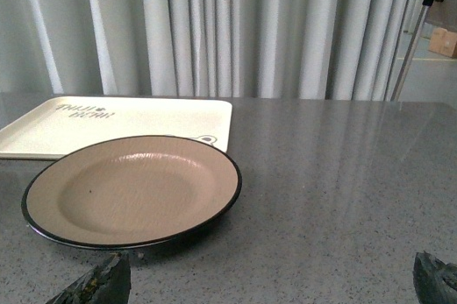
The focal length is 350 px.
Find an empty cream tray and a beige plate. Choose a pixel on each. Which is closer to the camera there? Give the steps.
Empty cream tray: pixel (105, 123), depth ≈ 64.4 cm
Beige plate: pixel (132, 191), depth ≈ 41.7 cm
Comparison: 41.7 < 64.4
Answer: beige plate
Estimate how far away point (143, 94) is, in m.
0.841
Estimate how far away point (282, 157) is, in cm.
54.5
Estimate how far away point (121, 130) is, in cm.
61.2
